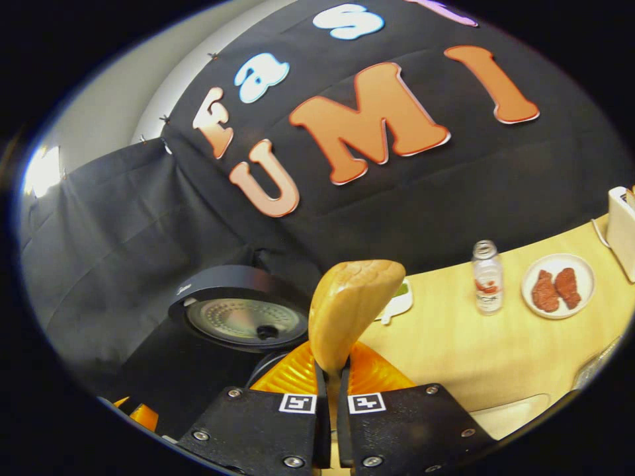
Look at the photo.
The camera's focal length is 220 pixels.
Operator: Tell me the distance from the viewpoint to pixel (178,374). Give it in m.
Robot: 0.649 m, roughly.
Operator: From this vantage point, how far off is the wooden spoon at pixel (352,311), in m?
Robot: Approximately 0.081 m.
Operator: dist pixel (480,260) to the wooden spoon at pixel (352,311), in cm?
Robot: approx 34.4 cm
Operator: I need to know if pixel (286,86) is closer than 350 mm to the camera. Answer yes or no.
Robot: no
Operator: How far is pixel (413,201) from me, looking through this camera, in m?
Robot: Maybe 0.544 m.
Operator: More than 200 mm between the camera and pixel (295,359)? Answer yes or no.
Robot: no
